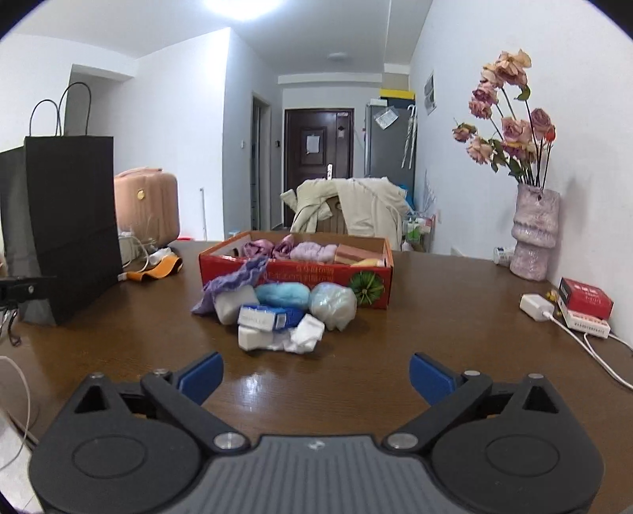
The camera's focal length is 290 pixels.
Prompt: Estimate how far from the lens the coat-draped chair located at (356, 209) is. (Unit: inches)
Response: 50.1 in.

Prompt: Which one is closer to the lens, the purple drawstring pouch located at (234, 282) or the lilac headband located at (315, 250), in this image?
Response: The purple drawstring pouch.

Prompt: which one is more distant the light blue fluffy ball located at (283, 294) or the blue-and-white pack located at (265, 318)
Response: The light blue fluffy ball.

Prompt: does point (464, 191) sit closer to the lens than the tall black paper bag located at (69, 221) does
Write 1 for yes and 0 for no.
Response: 0

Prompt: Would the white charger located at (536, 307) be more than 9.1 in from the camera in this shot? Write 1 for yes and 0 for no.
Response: 1

